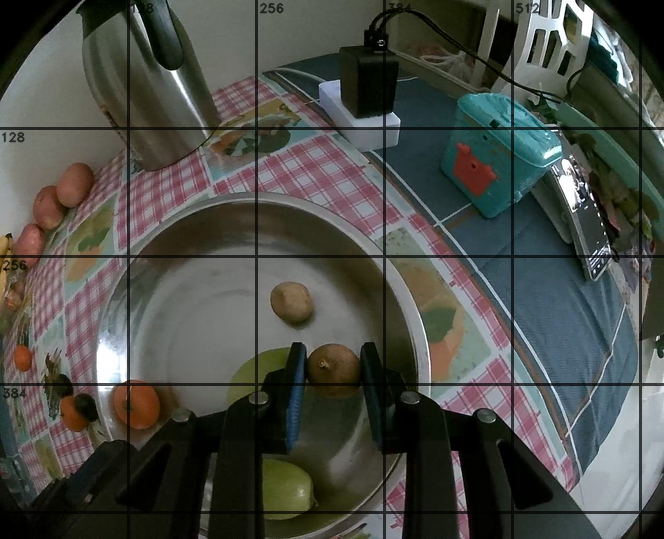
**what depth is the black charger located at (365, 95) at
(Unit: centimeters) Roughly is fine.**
about 17 centimeters

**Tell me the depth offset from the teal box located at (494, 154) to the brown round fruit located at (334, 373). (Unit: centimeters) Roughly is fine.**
about -3 centimeters

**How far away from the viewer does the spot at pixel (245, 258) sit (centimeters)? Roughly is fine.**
about 17 centimeters

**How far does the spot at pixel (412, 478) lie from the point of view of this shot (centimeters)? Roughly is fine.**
about 5 centimeters

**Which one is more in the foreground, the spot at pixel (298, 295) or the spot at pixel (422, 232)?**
the spot at pixel (298, 295)

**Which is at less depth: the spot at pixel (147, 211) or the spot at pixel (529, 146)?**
the spot at pixel (529, 146)

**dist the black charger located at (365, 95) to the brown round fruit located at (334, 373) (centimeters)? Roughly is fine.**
about 21 centimeters

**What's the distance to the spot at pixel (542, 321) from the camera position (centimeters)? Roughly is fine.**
about 15 centimeters

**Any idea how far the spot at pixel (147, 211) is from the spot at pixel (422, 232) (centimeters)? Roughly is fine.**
about 26 centimeters

